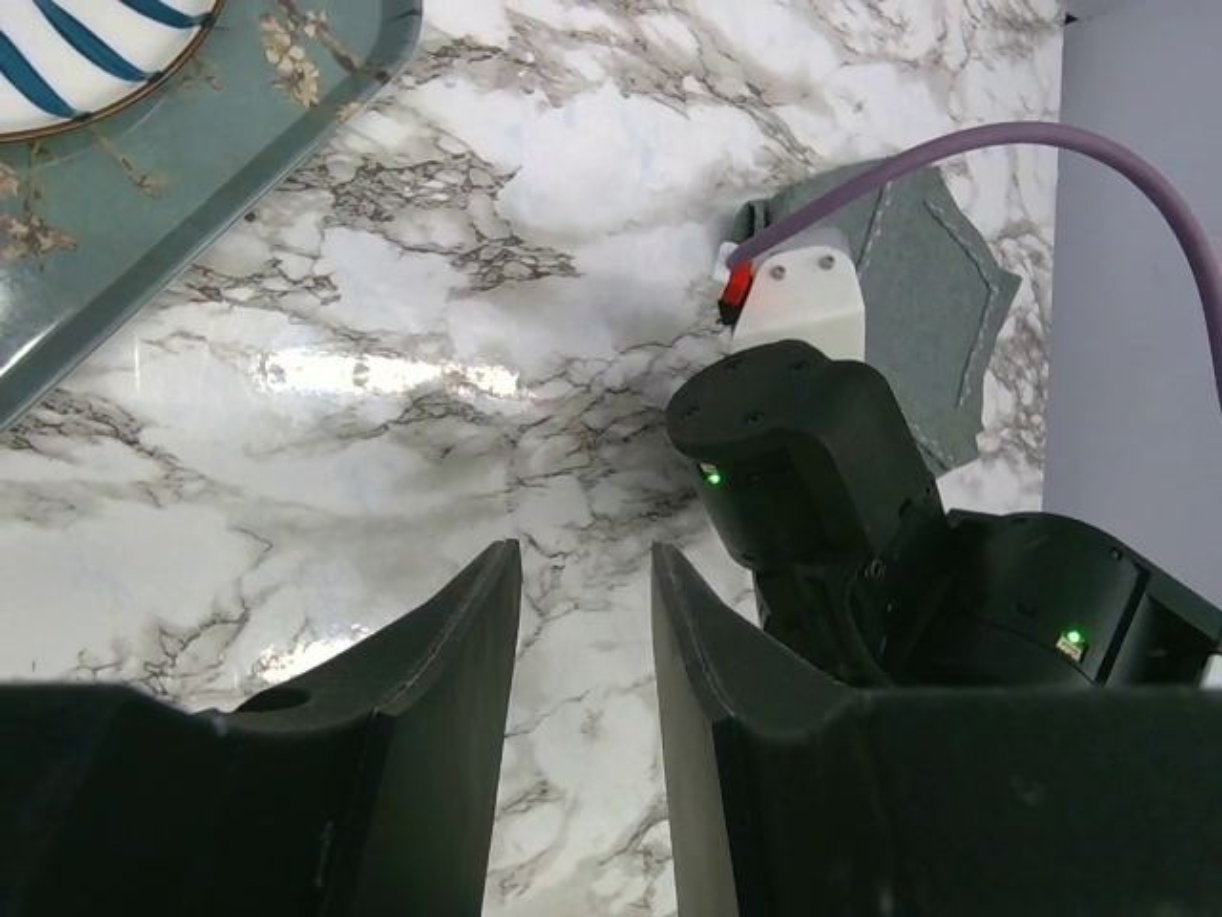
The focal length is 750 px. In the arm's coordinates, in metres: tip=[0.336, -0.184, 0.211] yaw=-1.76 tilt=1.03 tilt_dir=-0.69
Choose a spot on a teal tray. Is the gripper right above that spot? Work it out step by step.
Teal tray: at (111, 205)
Where the gripper would land: (302, 507)
Offset right in the picture ≈ -0.064 m
Offset up in the picture ≈ 0.106 m
Picture right, in the arm's axes = (cos(yaw), sin(yaw)) = (cos(-1.76), sin(-1.76)) = (-0.188, -0.982)
Picture up, in the arm's axes = (-sin(yaw), cos(yaw)) = (0.982, -0.188)
Move = offset right × picture right + offset up × picture up = -0.064 × (-0.188, -0.982) + 0.106 × (0.982, -0.188) = (0.116, 0.043) m
Goal = tip + move = (0.336, -0.184) + (0.116, 0.043) = (0.452, -0.141) m
Length of the move = √(0.116² + 0.043²) = 0.124 m
Lined up (within 0.02 m)? 0.124 ≥ 0.02, so no
